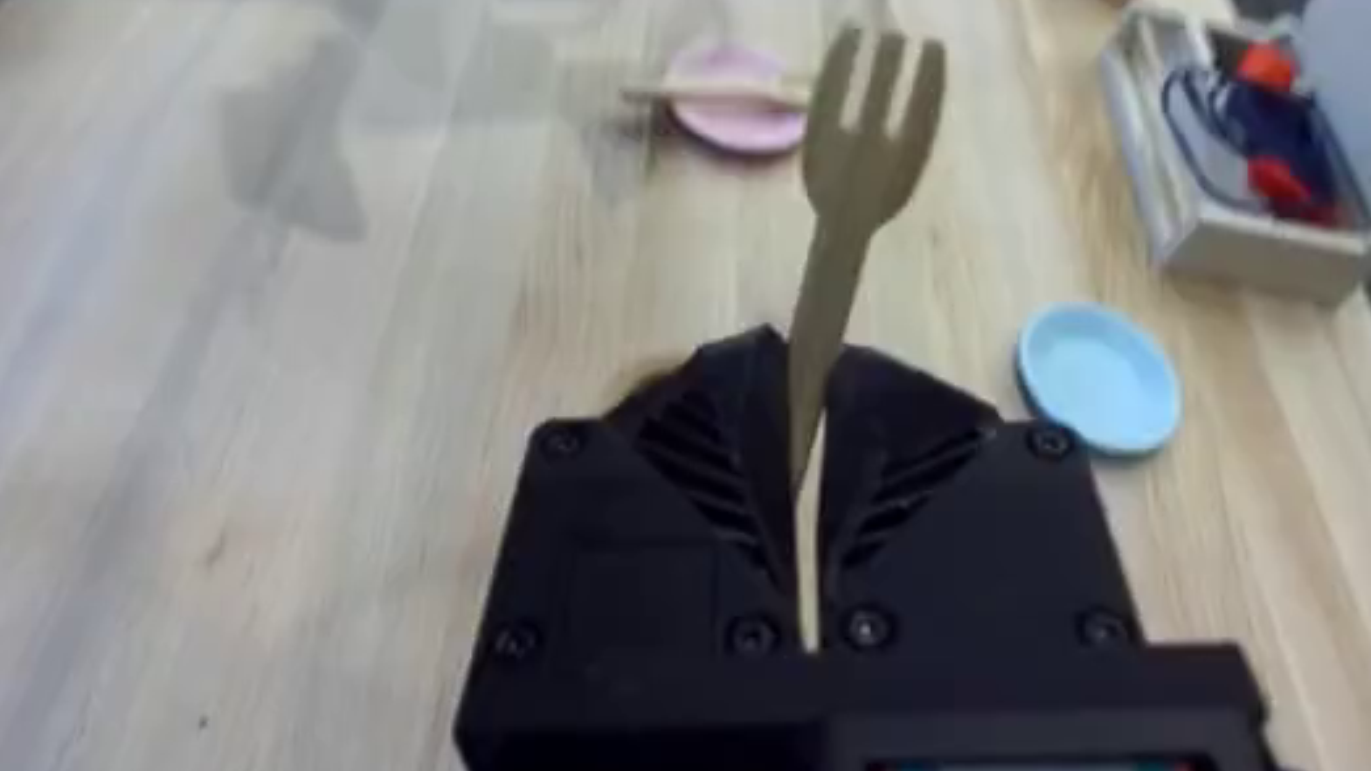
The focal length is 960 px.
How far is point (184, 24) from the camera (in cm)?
43.7
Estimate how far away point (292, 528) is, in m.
0.317
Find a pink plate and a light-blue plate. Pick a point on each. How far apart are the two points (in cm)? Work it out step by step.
Pink plate: pixel (753, 129), depth ≈ 47.7 cm
Light-blue plate: pixel (1097, 376), depth ≈ 44.4 cm
Offset in the image plane ≈ 20.0 cm
Depth offset = 47.7 - 44.4 = 3.3 cm
Straight-line distance = √(offset in the image plane² + depth offset²) = √(20.0² + 3.3²) = 20.3 cm
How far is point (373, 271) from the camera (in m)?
0.384
